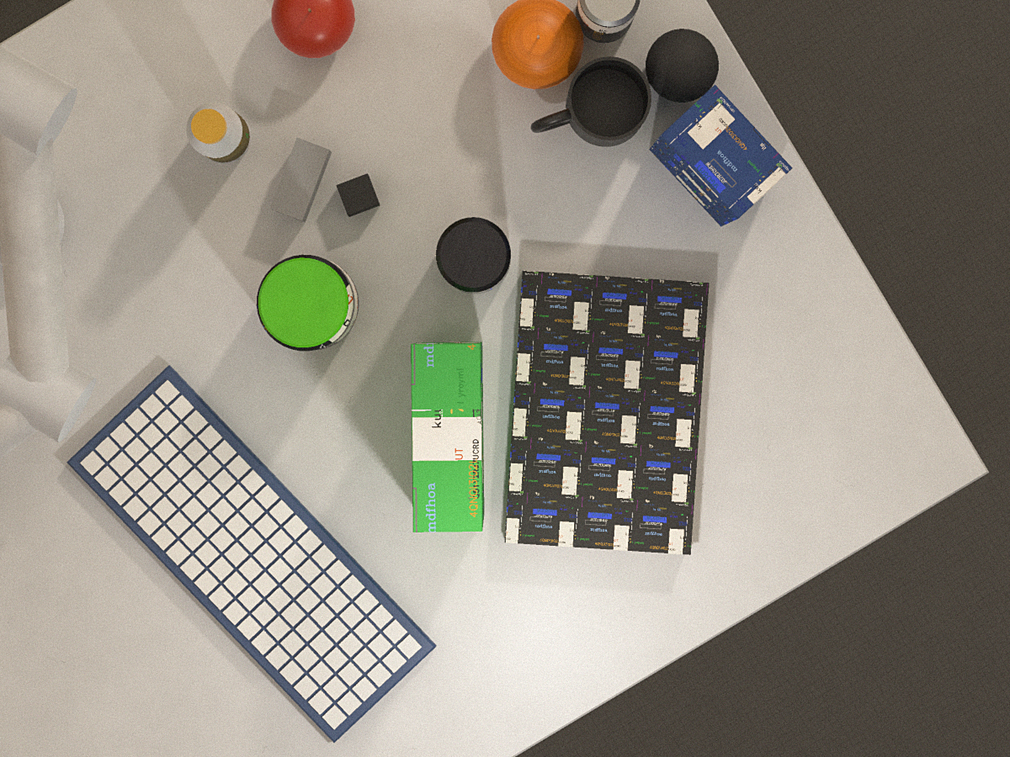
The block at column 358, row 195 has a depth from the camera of 7.3 ft.
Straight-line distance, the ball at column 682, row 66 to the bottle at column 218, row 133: 1.4 ft.
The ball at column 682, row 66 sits 7.2 ft from the camera.
